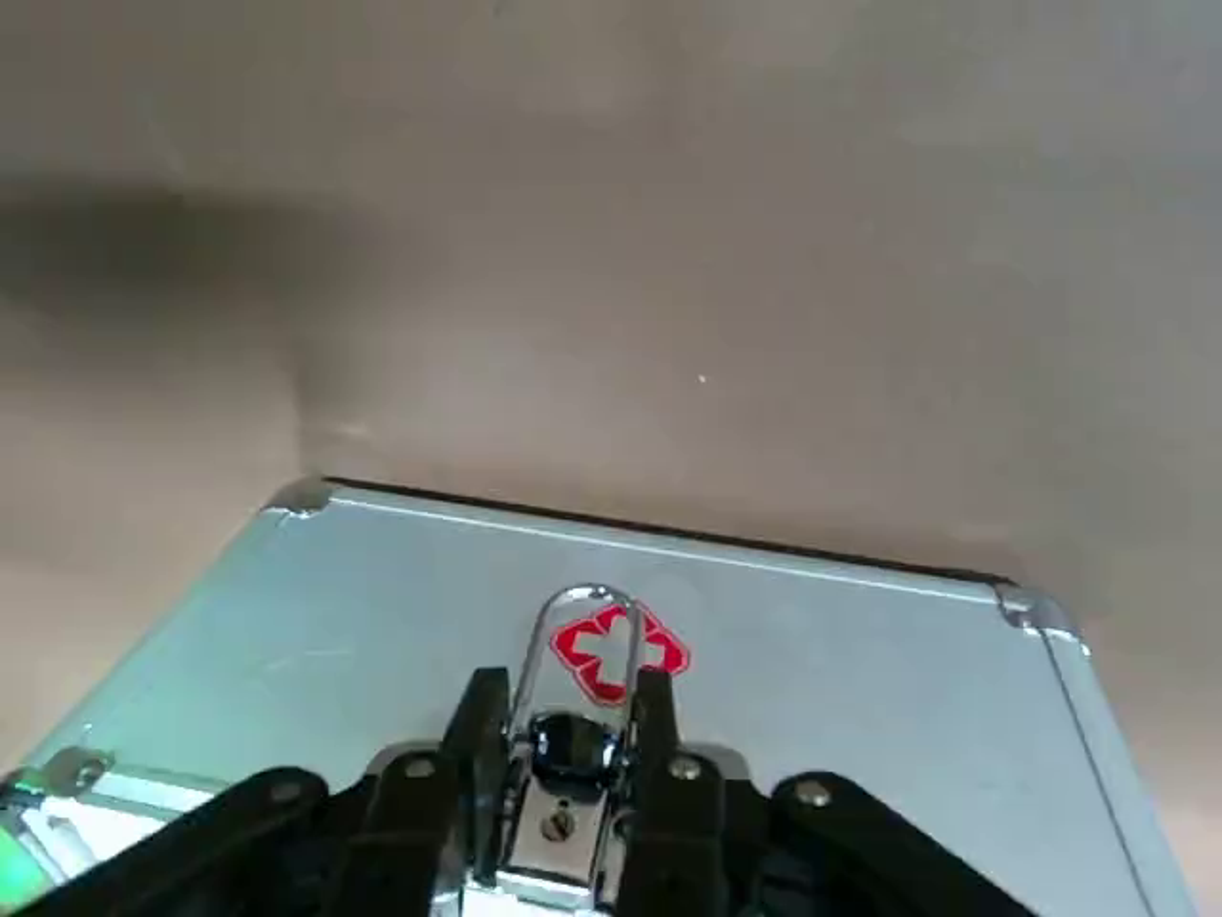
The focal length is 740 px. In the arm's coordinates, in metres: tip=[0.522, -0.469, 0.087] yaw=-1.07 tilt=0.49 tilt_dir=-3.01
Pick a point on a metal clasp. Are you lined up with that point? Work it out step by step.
Metal clasp: pixel (558, 749)
Spot straight below the gripper: (575, 709)
Gap right in the image: about 0.000 m
Gap up in the image: about 0.004 m
Image right, in the arm's axes = (cos(yaw), sin(yaw)) = (cos(-1.07), sin(-1.07)) = (0.480, -0.877)
Image up, in the arm's axes = (-sin(yaw), cos(yaw)) = (0.877, 0.480)
Move = gap right * image right + gap up * image up = 0.000 * (0.480, -0.877) + 0.004 * (0.877, 0.480) = (0.004, 0.002) m
New position = tip + move = (0.522, -0.469) + (0.004, 0.002) = (0.526, -0.467) m
Distance to move = sqrt(0.004^2 + 0.002^2) = 0.004 m
Lined up (within 0.02 m)? 0.004 < 0.02, so yes
